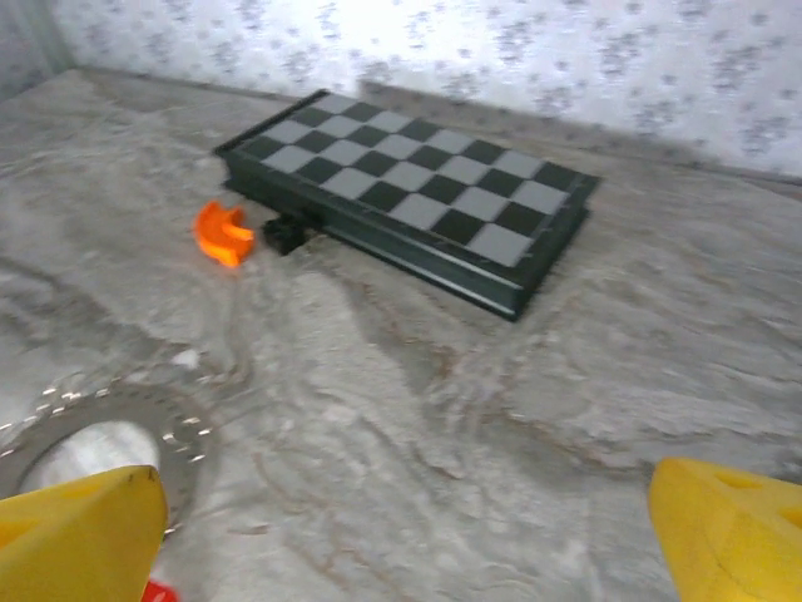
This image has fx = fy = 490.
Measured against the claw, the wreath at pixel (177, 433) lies left.
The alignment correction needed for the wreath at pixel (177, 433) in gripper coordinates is 0.156 m left and 0.154 m down.
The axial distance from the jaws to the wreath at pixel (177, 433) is 0.197 m.
